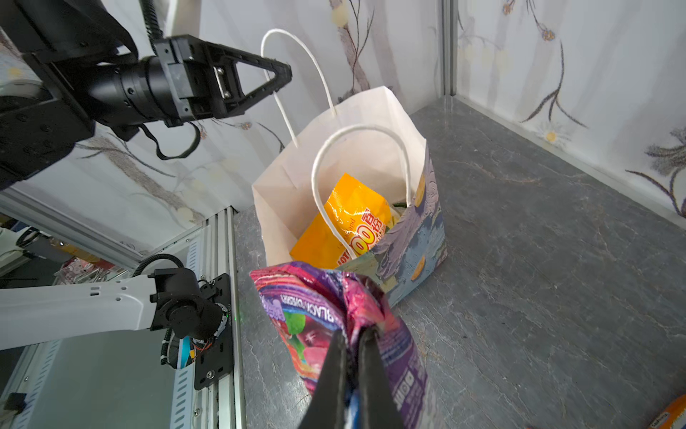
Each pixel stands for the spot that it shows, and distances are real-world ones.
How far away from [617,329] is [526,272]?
0.358ft

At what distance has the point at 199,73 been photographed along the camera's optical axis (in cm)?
23.6

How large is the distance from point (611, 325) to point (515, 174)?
0.267 m

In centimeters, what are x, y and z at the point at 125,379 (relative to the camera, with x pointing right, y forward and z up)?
(-44.9, 47.9, -32.1)

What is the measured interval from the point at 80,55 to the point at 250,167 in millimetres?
441

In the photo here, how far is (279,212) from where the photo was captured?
304 millimetres

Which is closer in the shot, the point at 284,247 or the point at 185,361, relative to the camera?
the point at 284,247

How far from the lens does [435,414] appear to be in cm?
9.7

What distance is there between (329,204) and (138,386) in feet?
1.696

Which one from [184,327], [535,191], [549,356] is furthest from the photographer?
[535,191]

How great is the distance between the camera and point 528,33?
470 mm

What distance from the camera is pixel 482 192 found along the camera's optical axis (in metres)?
0.485

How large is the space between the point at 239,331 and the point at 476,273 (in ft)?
1.474

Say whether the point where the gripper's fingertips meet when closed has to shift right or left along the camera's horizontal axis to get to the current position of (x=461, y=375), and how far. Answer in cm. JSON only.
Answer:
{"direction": "right", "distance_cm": 15.0}

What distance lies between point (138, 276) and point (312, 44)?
0.531 m

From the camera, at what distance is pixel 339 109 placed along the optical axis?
12.24 inches

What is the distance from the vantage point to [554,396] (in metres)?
0.291

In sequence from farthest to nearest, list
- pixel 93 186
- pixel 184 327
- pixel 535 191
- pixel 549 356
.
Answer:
pixel 93 186
pixel 535 191
pixel 184 327
pixel 549 356

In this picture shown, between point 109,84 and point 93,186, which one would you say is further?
point 93,186

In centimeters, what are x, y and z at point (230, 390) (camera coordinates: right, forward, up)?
(-20.6, 40.9, -29.2)

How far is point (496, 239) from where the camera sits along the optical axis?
1.383ft

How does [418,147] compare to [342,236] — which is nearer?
[418,147]

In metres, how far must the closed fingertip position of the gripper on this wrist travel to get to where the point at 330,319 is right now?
0.012

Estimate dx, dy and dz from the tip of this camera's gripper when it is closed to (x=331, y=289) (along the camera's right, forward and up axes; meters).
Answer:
(-0.008, 0.013, 0.016)

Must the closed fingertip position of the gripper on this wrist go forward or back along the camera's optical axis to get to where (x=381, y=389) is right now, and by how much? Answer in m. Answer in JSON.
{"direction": "back", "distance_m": 0.031}

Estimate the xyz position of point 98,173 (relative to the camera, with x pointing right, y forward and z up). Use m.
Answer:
(-0.561, 0.534, 0.068)

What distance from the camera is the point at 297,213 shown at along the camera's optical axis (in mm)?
331
